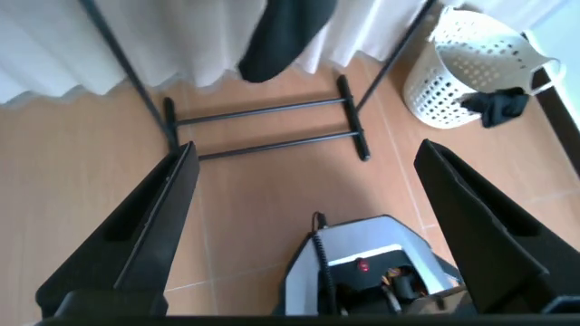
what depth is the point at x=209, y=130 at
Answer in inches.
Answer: Estimated at 48.6 inches.
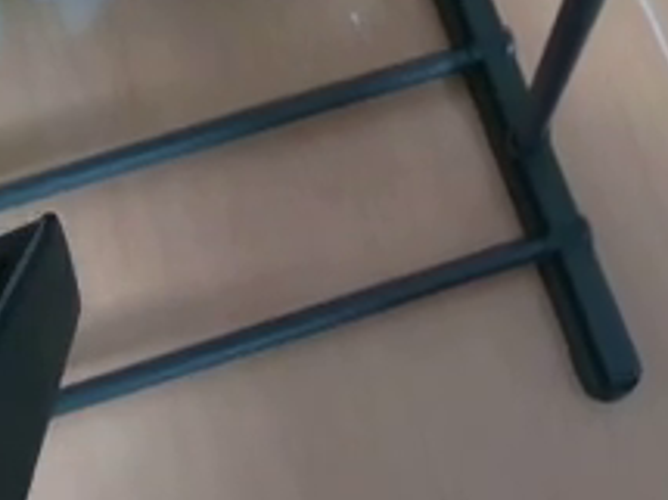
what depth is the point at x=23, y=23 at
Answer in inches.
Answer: Estimated at 33.7 inches.
